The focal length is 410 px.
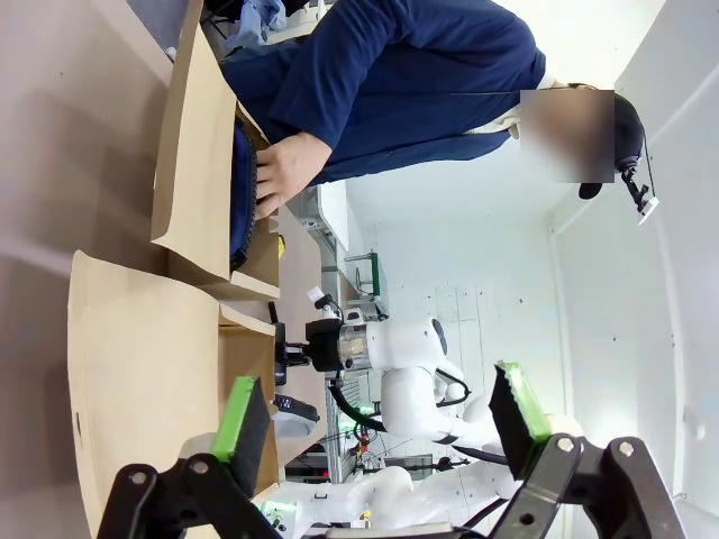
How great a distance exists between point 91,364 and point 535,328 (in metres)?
4.179

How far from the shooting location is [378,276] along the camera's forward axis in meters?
2.464

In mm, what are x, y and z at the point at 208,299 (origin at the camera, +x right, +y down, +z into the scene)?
(-151, 24, 389)

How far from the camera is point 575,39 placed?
2186 mm

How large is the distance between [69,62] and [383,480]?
3.401 ft

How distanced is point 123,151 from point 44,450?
12.34 inches

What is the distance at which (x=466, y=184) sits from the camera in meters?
3.532

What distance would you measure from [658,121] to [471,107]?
252.8 cm

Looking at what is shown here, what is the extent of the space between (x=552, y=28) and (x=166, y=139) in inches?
109.21

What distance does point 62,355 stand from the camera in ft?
0.920

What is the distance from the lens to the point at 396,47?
2.114 ft

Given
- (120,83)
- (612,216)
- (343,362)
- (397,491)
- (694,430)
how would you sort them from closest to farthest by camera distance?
1. (120,83)
2. (343,362)
3. (397,491)
4. (694,430)
5. (612,216)

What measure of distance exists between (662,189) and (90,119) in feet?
10.298

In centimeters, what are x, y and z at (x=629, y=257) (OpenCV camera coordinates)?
(216.6, -14.2, 276.9)

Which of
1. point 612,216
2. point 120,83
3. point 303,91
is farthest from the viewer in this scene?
point 612,216

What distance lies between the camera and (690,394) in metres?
1.974

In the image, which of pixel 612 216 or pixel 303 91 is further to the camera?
pixel 612 216

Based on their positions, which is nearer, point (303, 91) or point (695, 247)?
point (303, 91)

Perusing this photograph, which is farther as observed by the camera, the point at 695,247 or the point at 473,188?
the point at 473,188

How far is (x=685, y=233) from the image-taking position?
6.793 ft

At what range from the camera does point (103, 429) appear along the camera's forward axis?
229 millimetres

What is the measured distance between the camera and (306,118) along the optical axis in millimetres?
554

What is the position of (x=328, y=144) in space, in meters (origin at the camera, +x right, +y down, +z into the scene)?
(-0.045, -0.193, 0.577)
